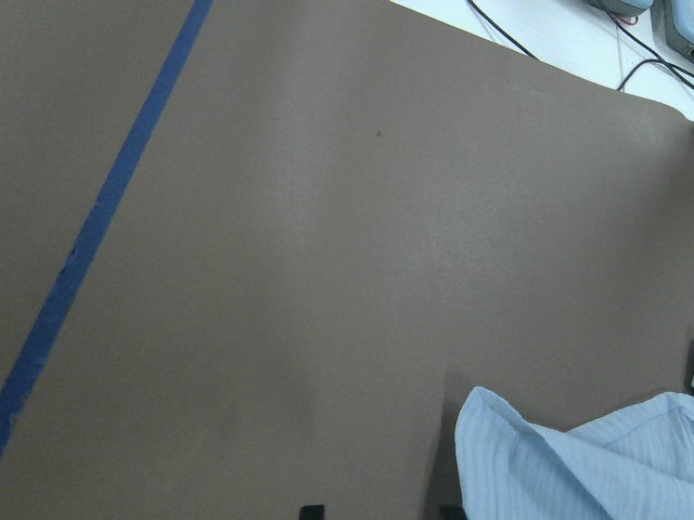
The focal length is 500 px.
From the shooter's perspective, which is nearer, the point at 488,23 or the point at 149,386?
the point at 149,386

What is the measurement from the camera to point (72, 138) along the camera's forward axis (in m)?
0.243

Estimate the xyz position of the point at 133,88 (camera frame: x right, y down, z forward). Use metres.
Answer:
(-0.112, -0.091, 0.264)

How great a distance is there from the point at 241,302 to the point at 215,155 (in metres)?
0.081

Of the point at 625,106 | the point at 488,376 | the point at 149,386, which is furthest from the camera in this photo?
the point at 625,106

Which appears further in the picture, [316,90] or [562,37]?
[562,37]

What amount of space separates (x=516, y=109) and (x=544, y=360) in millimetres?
172

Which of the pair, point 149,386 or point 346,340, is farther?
point 346,340

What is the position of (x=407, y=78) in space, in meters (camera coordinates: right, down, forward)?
(0.038, -0.118, 0.323)

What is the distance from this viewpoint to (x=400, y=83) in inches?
12.58

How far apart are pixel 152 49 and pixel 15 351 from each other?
173 millimetres

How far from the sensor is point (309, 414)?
0.729 ft

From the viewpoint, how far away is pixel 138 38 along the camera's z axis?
0.909 ft

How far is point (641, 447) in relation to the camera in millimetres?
263

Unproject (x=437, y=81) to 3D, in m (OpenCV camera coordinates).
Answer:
(0.059, -0.119, 0.330)

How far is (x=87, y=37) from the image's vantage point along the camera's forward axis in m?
0.268

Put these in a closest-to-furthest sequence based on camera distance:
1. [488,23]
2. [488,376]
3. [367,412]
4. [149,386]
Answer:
[149,386] < [367,412] < [488,376] < [488,23]

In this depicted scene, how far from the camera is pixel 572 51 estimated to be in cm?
56.0

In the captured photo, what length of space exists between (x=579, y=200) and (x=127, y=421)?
0.935ft

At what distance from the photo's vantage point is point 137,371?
0.687 ft

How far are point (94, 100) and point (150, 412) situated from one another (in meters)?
0.159

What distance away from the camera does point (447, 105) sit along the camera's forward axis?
0.324 meters

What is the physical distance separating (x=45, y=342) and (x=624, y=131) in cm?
38.1
